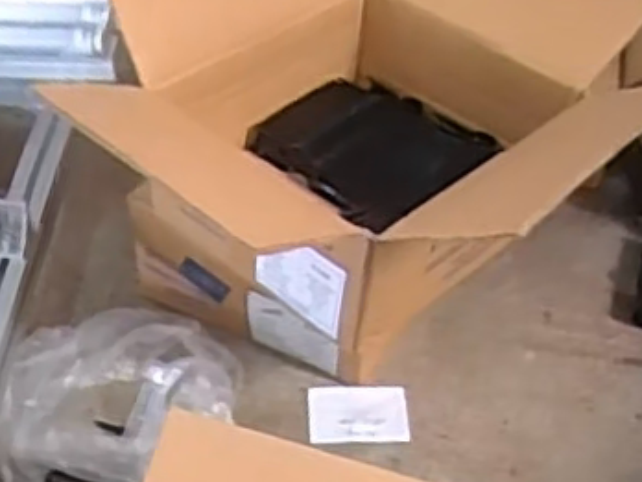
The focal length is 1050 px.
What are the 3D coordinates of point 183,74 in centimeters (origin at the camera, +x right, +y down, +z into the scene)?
(-12.6, -15.1, 97.3)

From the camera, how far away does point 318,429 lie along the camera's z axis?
101.4 centimetres

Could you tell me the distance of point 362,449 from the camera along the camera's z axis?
3.269ft

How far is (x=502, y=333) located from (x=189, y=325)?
33.8cm

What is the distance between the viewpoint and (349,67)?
120.7cm

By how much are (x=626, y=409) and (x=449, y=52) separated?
0.43 meters

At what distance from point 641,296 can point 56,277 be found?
64.5cm

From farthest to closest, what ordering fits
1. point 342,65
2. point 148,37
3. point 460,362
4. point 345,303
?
point 342,65 > point 460,362 > point 148,37 > point 345,303

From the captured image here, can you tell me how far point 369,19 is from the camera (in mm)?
1198

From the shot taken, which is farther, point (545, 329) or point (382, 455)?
point (545, 329)

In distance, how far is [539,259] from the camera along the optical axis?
1222mm

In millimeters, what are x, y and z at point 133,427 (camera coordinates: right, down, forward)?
(-157, 156, 867)

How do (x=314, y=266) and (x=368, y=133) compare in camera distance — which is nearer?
(x=314, y=266)

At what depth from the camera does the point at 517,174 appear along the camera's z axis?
841 millimetres

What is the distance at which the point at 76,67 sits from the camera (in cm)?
119.8

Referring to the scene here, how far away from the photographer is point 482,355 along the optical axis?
1.10 metres

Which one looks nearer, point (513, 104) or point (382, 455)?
point (382, 455)

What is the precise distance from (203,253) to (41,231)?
159mm

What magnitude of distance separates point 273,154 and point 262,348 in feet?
0.68

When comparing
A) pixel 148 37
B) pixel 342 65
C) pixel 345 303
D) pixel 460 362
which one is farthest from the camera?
pixel 342 65

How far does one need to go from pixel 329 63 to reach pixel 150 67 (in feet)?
0.91

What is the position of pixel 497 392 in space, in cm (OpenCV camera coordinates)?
(17.7, 15.3, 105.8)

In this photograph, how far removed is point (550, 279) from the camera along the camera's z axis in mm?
1200
